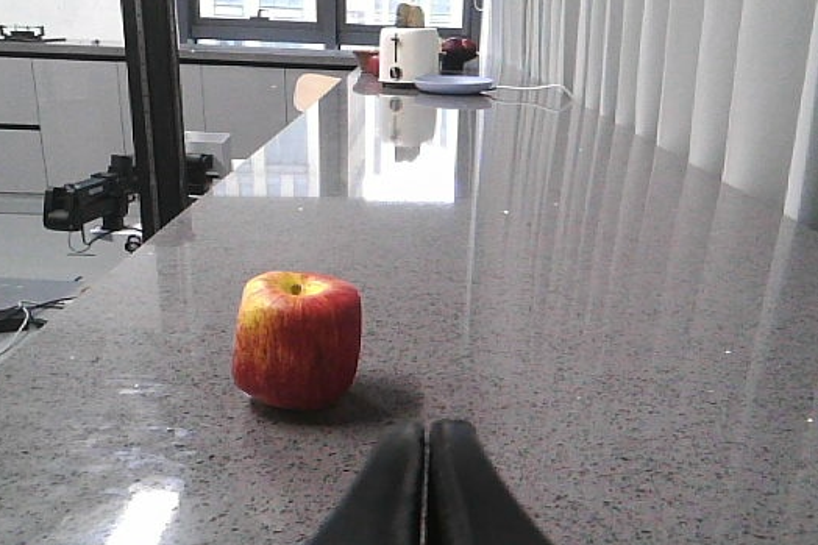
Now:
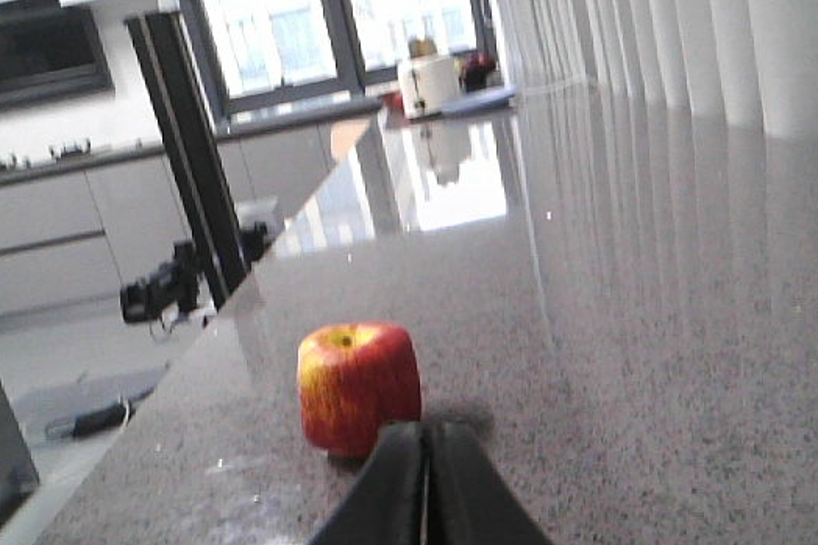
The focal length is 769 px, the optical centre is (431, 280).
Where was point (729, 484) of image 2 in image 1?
[640, 504]
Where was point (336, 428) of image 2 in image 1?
[267, 374]
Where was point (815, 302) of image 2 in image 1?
[745, 348]
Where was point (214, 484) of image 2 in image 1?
[126, 406]
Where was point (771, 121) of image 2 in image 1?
[731, 168]
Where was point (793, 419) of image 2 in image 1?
[708, 454]
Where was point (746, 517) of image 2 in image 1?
[652, 538]
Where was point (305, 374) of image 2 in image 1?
[247, 313]
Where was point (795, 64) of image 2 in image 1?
[765, 120]
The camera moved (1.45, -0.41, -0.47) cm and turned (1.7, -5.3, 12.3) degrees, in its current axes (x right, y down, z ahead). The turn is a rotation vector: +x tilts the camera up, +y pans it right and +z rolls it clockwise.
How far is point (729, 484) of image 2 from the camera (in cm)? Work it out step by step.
Match in image 1: (640, 504)
Lens distortion: small
Corrected for the turn = (640, 504) rotated by (-1.7, 5.3, -12.3) degrees = (768, 477)
Parallax in x = 768 - 729 = 39 px
Pixels from centre = 768 - 431 = 337 px
Depth = (focal length · move right - pixels from centre · move ahead) / parallax = (769 · 1.45 - 337 · (-0.47)) / 39 = (1115.05 - (-158.39)) / 39 = 1273.44 / 39 = 32.7 cm
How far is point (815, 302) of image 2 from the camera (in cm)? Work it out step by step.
Match in image 1: (745, 348)
Lens distortion: small
Corrected for the turn = (745, 348) rotated by (-1.7, 5.3, -12.3) degrees = (842, 295)
Parallax in x = 842 - 815 = 27 px
Pixels from centre = 842 - 431 = 411 px
Depth = (focal length · move right - pixels from centre · move ahead) / parallax = (769 · 1.45 - 411 · (-0.47)) / 27 = (1115.05 - (-193.17)) / 27 = 1308.22 / 27 = 48.5 cm
